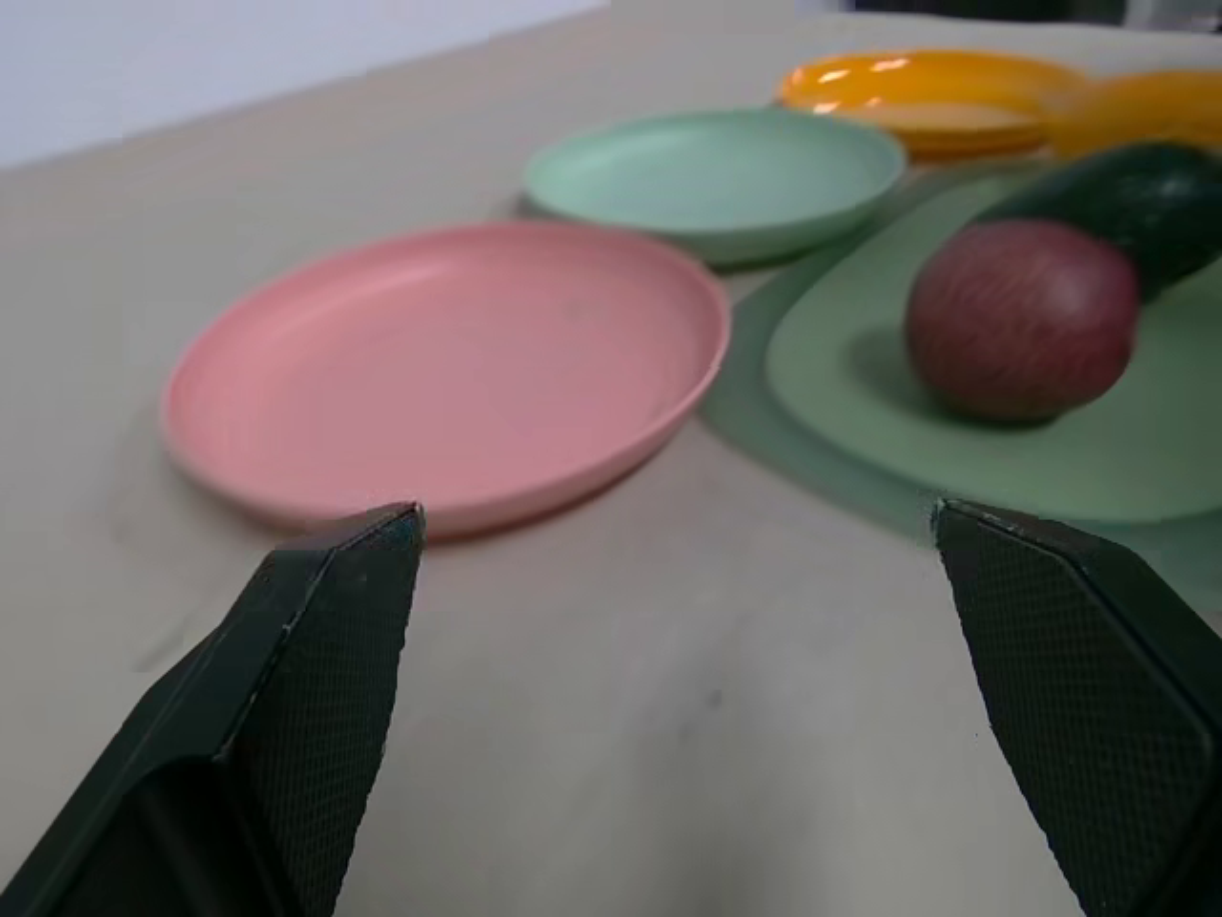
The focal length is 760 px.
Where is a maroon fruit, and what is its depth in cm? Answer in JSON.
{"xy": [1020, 325], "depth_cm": 20.2}
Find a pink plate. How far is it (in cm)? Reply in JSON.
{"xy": [482, 373], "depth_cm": 27.5}
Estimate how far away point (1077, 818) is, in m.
0.072
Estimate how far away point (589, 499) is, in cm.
21.9
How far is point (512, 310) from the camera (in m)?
0.308
